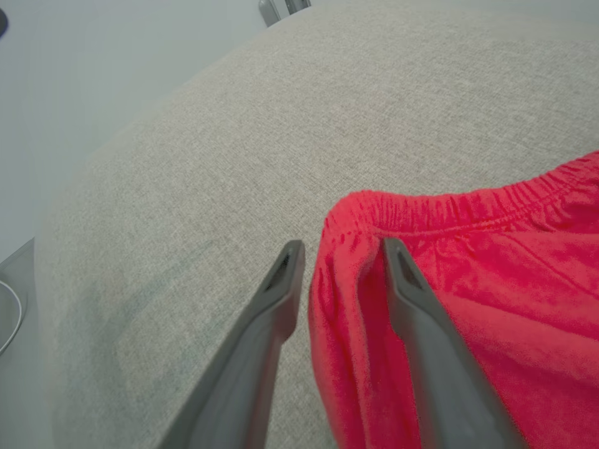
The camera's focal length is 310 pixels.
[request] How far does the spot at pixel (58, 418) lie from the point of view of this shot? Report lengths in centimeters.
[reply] 19.1 cm
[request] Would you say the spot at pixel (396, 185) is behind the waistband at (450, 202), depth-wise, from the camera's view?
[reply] yes
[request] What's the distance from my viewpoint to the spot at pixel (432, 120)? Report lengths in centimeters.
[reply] 18.5 cm
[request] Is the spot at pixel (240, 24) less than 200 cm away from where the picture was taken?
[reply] yes
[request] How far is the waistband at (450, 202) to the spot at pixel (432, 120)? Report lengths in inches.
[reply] 3.0 in
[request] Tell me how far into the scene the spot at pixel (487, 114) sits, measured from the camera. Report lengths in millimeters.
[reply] 172 mm
